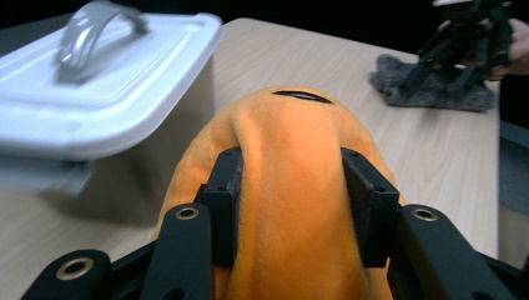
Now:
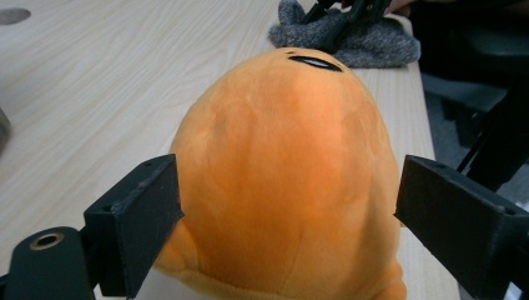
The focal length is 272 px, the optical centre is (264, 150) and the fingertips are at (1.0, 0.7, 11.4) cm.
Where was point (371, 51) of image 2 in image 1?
[450, 96]
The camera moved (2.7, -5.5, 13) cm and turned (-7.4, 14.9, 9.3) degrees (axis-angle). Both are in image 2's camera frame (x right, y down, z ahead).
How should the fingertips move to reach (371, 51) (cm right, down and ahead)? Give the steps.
In image 1: (450, 96)
Lens distortion: small, but there's too little parallax to triangulate reliably
Depth by eye: about 32.2 cm
Right of the camera = (x - centre x) * depth / focal length = (371 - 264) * 32.2 / 272 = 12.7 cm
Down from the camera = (y - centre y) * depth / focal length = (51 - 150) * 32.2 / 272 = -11.7 cm
Offset = (right, down, depth) - fingertips = (12.7, -11.7, 32.2) - (1.0, 0.7, 11.4) = (11.7, -12.4, 20.8) cm
Would closing now pinch that exact spot? no
